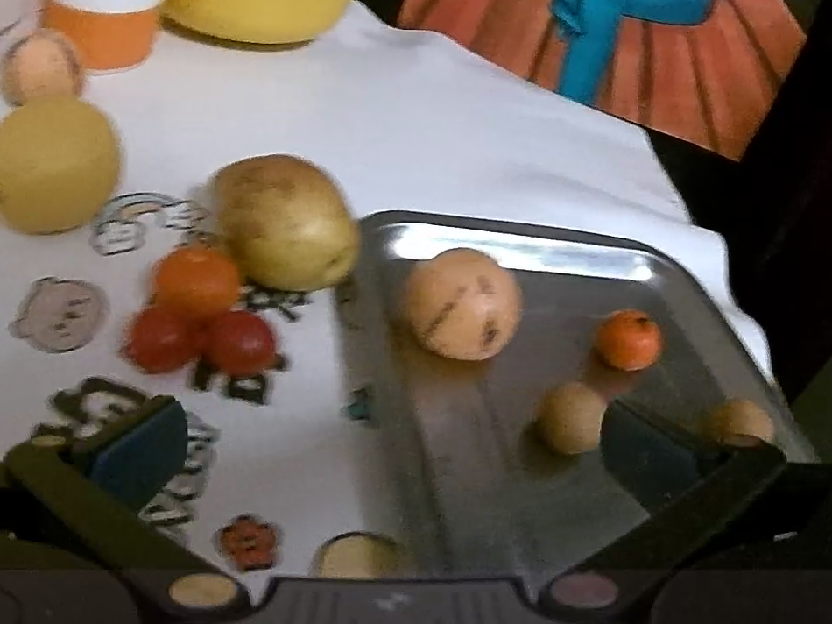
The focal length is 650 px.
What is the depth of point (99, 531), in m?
0.069
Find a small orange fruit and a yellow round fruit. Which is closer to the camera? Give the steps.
Small orange fruit: pixel (629, 339), depth ≈ 27.4 cm
Yellow round fruit: pixel (49, 169), depth ≈ 22.1 cm
Depths: 22.1 < 27.4
Closer to the camera: yellow round fruit
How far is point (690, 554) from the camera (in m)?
0.064
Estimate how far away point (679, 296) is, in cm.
33.6
